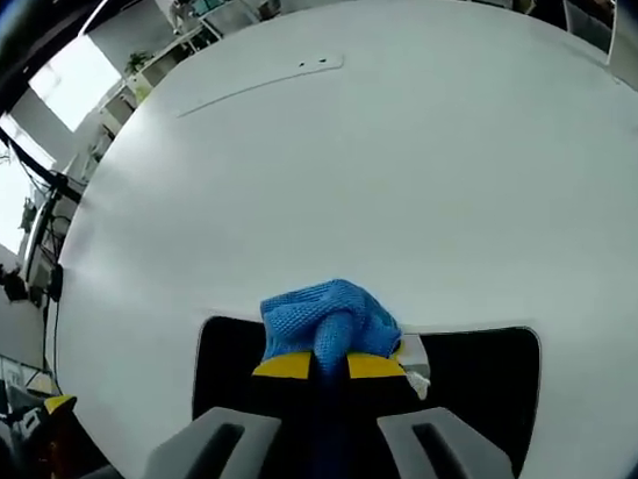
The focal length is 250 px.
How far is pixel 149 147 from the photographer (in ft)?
1.175

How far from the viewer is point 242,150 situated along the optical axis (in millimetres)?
248

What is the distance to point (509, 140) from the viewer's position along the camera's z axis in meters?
0.163

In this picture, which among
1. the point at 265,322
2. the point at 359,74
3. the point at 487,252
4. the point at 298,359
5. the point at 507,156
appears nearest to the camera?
the point at 298,359

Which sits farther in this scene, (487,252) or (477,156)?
(477,156)

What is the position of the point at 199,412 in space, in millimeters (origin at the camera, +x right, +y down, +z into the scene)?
(-90, 131, 134)

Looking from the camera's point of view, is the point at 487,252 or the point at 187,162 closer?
the point at 487,252

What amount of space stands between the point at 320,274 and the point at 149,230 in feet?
0.732

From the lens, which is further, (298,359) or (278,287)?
(278,287)

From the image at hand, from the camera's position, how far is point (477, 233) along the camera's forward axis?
5.61 inches

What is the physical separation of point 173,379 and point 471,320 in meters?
0.230

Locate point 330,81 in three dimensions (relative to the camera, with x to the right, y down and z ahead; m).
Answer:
(0.016, -0.202, 0.267)

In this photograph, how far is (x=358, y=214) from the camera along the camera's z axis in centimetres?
17.4

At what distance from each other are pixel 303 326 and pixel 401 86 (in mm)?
268

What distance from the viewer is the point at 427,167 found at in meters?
0.174

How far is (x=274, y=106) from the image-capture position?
0.272 metres

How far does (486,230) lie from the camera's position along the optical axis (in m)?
0.141

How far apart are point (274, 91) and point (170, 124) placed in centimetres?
23.6

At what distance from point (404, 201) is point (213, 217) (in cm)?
16.9

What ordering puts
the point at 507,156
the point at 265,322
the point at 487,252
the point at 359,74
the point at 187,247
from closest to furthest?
the point at 265,322, the point at 487,252, the point at 507,156, the point at 187,247, the point at 359,74

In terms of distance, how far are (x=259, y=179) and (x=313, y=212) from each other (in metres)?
0.070

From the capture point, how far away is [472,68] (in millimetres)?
223

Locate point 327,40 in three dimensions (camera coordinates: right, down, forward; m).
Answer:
(0.018, -0.380, 0.351)
